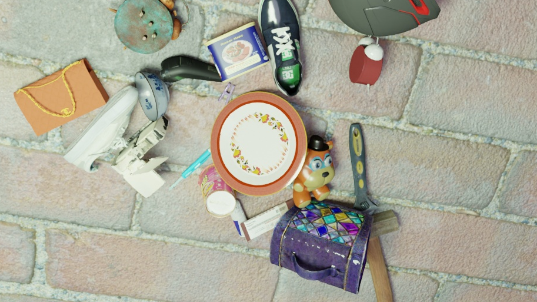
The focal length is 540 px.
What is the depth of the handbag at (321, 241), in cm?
122.8
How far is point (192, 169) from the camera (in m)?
1.27
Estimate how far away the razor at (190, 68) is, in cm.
118.0
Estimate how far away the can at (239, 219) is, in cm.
132.0
